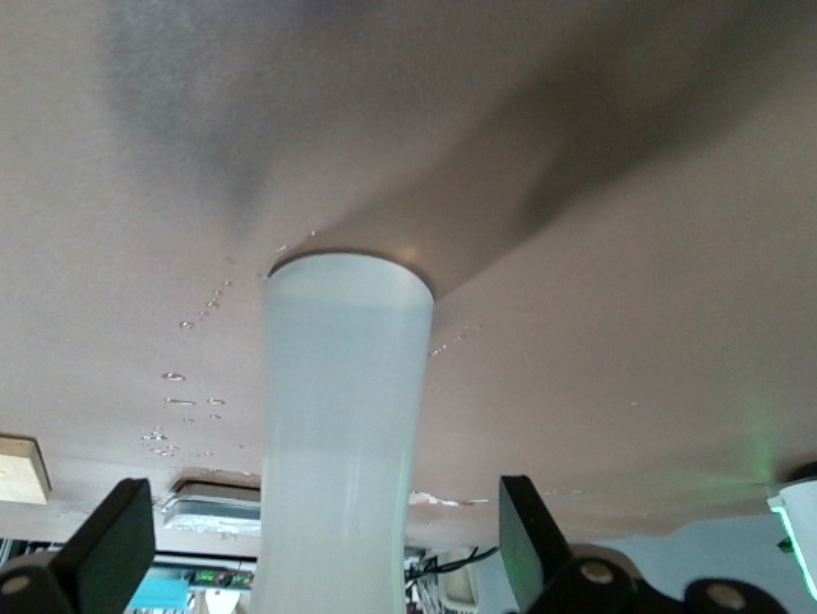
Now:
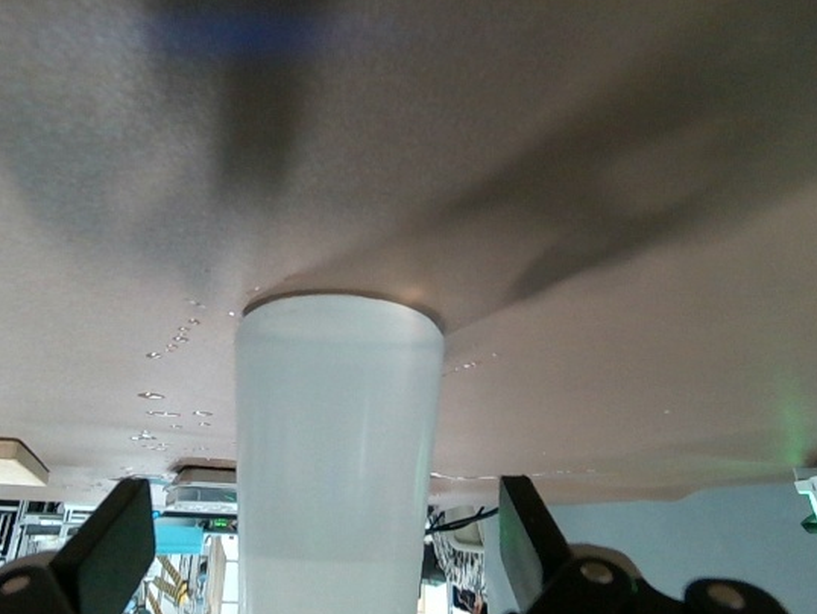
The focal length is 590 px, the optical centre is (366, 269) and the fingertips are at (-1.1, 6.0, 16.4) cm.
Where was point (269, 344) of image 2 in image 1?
[290, 307]
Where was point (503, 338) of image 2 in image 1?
[489, 306]
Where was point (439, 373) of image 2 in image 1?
[428, 345]
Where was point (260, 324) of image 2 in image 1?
[283, 285]
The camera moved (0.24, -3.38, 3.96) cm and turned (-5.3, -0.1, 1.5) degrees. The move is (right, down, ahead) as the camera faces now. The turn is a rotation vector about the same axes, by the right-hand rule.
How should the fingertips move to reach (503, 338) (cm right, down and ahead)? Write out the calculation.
In image 1: (489, 306)
Lens distortion: small
Without the rotation = (489, 306) rotated by (5.3, 0.1, -1.5) degrees = (490, 248)
Shift in y = 248 - 338 = -90 px
Pixels from centre = 248 - 269 = -21 px
Depth = (focal length * move down - pixels from centre * move ahead) / shift = (590 * (-3.38) - (-21) * 3.96) / (-90) = (-1994.2 - (-83.16)) / (-90) = -1911.04 / (-90) = 21.2 cm
Right of the camera = (x - centre x) * depth / focal length = (503 - 366) * 21.2 / 590 = 4.9 cm
Down from the camera = (y - centre y) * depth / focal length = (338 - 269) * 21.2 / 590 = 2.5 cm
Offset = (right, down, depth) - fingertips = (4.9, 2.5, 21.2) - (-1.1, 6.0, 16.4) = (6.0, -3.5, 4.8) cm
Between the fingers? no
